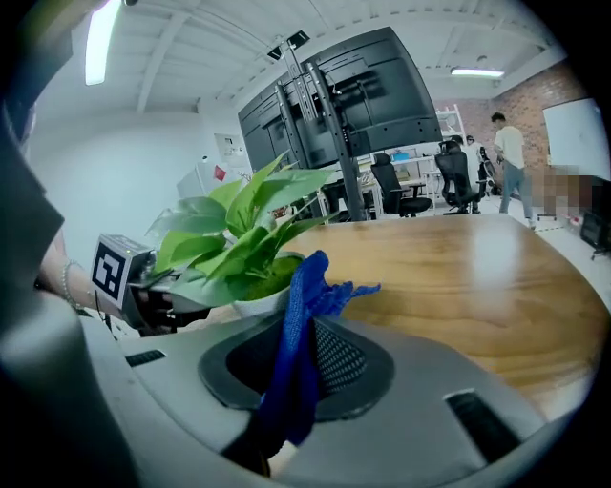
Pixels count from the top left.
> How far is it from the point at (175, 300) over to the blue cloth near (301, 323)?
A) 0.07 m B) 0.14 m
B
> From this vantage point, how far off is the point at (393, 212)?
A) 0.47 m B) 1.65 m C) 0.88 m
B
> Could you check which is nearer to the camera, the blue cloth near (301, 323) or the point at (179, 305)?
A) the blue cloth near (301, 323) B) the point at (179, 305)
A
